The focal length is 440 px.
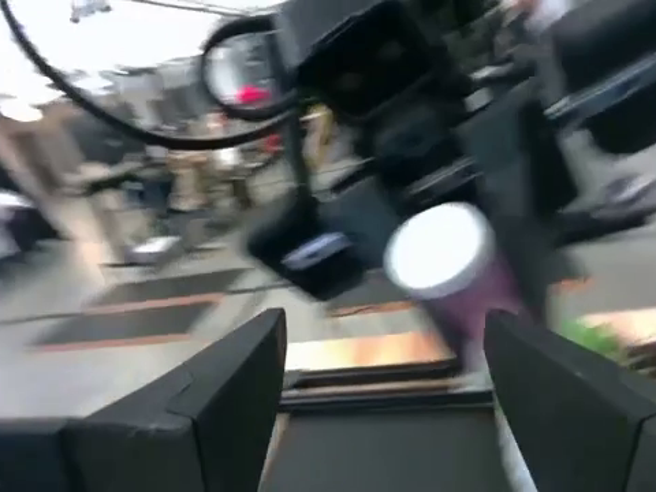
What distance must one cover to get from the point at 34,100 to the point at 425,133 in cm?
578.9

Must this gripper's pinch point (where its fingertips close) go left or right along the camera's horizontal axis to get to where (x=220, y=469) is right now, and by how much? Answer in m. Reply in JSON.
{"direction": "left", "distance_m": 0.031}

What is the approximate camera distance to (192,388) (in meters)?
0.07

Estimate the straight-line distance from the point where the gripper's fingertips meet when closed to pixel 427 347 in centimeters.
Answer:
62.6

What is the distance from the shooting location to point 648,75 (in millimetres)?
141

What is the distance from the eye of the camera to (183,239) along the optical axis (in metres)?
4.26

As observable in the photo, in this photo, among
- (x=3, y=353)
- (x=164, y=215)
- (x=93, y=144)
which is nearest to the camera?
(x=3, y=353)

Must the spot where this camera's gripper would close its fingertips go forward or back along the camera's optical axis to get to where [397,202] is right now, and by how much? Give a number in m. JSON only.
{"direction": "forward", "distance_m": 0.062}

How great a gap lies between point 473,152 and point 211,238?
432.6 cm

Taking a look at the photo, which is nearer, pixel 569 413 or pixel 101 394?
pixel 569 413

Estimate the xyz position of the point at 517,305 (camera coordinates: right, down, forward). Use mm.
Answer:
(56, 18, 128)

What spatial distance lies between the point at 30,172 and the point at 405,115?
5.80m

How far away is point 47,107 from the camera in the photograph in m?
4.84

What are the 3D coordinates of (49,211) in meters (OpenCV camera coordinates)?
(-3.110, -0.390, 5.067)

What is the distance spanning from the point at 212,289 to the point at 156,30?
10.468ft

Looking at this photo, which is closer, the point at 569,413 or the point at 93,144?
the point at 569,413

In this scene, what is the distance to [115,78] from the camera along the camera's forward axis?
4.86 metres

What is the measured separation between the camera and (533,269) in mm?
126

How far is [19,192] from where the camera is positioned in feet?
16.08

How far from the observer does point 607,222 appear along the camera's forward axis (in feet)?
2.66

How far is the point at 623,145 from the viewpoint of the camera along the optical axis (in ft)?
0.52

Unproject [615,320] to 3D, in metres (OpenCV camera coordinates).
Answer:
(0.423, 0.110, 0.627)

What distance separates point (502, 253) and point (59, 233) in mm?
5857

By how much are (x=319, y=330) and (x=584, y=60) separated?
2.31 meters

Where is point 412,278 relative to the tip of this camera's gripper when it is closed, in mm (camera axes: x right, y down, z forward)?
(8, -11, 11)

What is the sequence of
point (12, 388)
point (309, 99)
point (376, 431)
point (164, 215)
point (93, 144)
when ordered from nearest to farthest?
point (309, 99) < point (376, 431) < point (12, 388) < point (93, 144) < point (164, 215)

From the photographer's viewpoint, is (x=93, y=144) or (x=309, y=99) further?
(x=93, y=144)
